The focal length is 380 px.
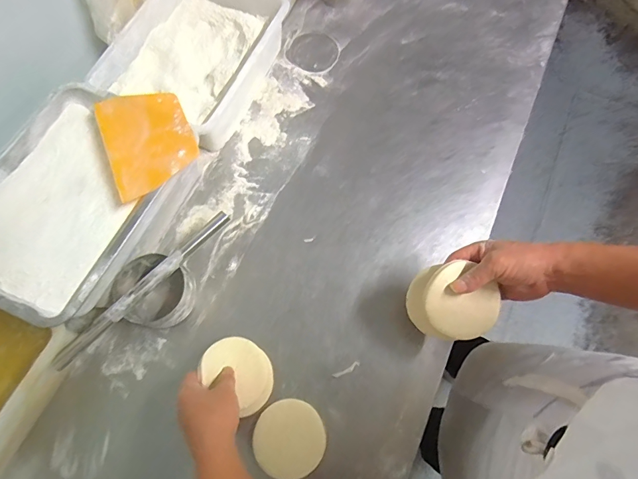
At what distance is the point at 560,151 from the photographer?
5.466ft

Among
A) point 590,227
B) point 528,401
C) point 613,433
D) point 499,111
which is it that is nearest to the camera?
point 613,433

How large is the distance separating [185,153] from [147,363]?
331 mm

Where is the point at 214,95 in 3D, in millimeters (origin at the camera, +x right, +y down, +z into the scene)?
(-200, -275, 723)

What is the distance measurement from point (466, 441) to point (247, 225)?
0.55 m

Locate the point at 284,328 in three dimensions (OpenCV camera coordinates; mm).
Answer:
(-55, 140, 596)

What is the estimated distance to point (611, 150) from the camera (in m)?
1.68

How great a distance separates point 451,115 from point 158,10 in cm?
61.8

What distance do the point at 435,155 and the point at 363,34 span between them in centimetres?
32.1

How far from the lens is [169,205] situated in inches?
26.45

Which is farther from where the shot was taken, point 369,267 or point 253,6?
point 253,6

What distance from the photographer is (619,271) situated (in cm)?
41.6

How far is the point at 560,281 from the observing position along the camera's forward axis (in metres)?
0.45

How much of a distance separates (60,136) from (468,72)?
0.77m

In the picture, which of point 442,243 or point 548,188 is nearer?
point 442,243

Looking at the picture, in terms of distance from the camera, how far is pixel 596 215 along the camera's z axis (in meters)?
1.59

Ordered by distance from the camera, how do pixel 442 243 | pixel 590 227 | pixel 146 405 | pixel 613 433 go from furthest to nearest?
pixel 590 227, pixel 442 243, pixel 146 405, pixel 613 433

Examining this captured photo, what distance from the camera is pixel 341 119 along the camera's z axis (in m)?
0.74

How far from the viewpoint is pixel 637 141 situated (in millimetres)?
1712

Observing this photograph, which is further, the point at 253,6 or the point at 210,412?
the point at 253,6

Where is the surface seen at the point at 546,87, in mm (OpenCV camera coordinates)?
(1037, -690, 1717)

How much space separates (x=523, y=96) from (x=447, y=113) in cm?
16.3

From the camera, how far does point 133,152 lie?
57.4 centimetres
